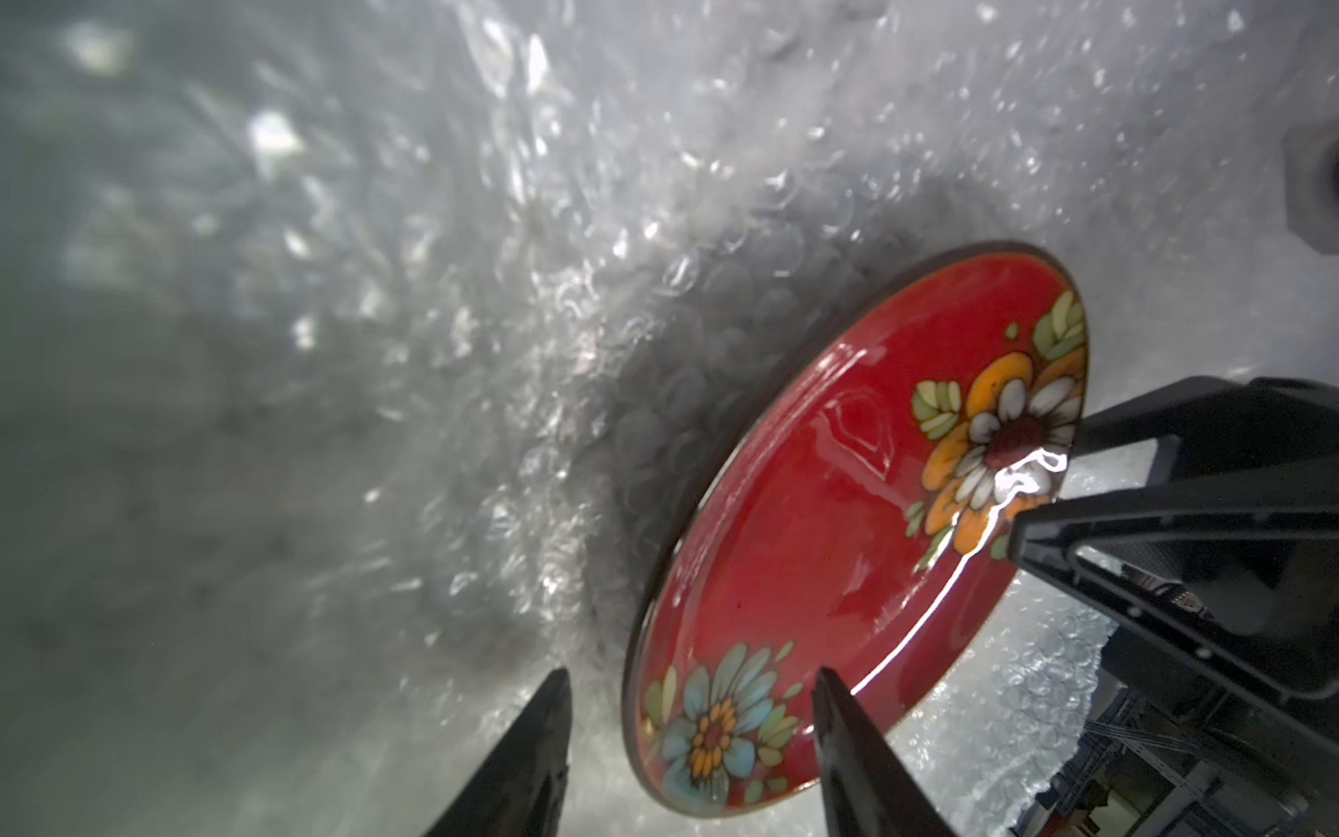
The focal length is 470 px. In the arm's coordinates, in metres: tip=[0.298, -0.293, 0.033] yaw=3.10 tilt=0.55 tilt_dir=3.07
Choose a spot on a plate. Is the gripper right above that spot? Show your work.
Plate: pixel (687, 674)
Spot straight below the gripper: (665, 661)
Offset right in the image ~ 0.007 m
Offset up in the image ~ -0.011 m
Image right, in the arm's axes = (cos(yaw), sin(yaw)) = (cos(3.10), sin(3.10)) = (-0.999, 0.042)
Image up, in the arm's axes = (-sin(yaw), cos(yaw)) = (-0.042, -0.999)
Move = offset right * image right + offset up * image up = 0.007 * (-0.999, 0.042) + (-0.011) * (-0.042, -0.999) = (-0.007, 0.011) m
Target = tip + move = (0.298, -0.293) + (-0.007, 0.011) = (0.291, -0.282) m
Length of the move = sqrt((-0.007)**2 + 0.011**2) = 0.013 m
Lined up (within 0.02 m)? 0.013 < 0.02, so yes
